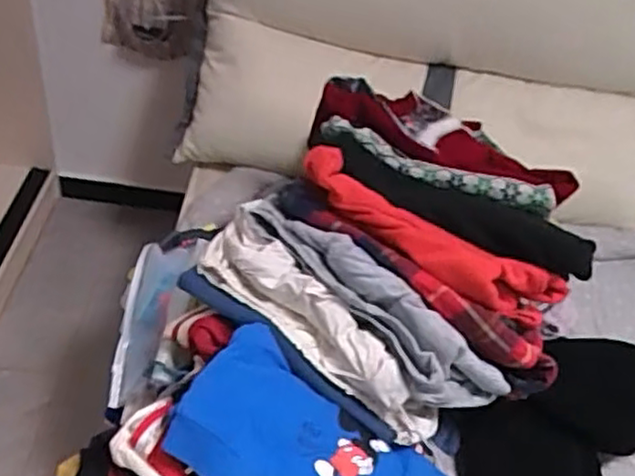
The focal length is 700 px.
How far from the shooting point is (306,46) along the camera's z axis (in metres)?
1.419

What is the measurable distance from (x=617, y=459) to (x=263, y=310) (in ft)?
2.064

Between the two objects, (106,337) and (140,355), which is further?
(106,337)

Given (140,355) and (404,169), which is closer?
(404,169)

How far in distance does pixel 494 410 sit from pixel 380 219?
37.2 cm

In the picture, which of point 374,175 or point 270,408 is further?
point 374,175

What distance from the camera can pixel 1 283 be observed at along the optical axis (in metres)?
2.028

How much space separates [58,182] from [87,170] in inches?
5.25

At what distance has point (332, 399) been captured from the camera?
0.885m

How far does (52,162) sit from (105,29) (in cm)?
49.5

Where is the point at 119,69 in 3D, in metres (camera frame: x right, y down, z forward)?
(-0.539, -0.457, 1.881)

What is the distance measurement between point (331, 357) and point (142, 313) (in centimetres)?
36.1

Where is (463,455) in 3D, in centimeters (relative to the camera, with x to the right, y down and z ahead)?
(21.7, 32.5, 105.0)

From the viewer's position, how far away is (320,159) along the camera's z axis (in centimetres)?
94.5

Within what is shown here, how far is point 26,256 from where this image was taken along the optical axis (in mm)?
2036

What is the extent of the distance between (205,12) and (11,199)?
93.7 cm

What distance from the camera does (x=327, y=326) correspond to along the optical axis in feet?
2.918

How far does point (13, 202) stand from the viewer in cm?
210.3

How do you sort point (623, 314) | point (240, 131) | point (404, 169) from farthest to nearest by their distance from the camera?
point (240, 131), point (623, 314), point (404, 169)

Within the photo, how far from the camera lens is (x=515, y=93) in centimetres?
132.9

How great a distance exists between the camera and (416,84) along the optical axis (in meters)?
1.476

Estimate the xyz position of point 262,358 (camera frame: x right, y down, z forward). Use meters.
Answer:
(-0.068, 0.149, 0.861)

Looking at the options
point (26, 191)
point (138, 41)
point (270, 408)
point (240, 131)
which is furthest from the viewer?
point (26, 191)
